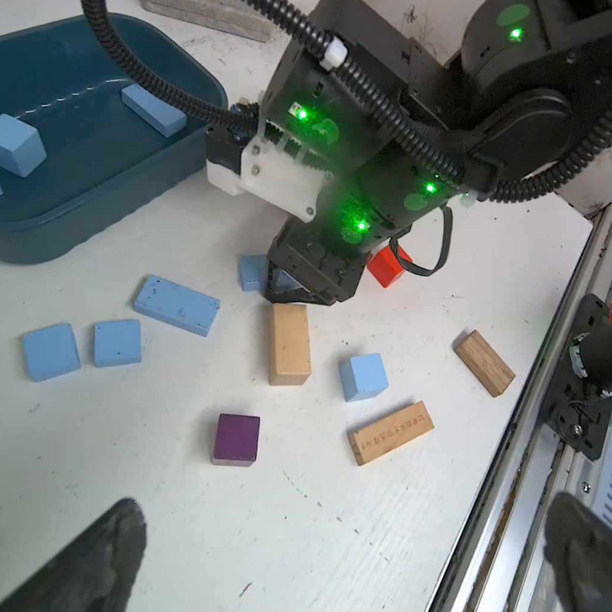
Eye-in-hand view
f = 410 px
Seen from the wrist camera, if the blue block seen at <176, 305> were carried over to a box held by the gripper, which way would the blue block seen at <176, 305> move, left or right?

Right.

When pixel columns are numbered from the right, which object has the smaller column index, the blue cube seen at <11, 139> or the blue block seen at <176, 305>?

The blue block.

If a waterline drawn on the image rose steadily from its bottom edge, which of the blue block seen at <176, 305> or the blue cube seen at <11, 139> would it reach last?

The blue cube.

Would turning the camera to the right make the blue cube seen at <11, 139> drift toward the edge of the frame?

Yes.

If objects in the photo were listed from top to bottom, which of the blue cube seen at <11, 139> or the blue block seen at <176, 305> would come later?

The blue block.

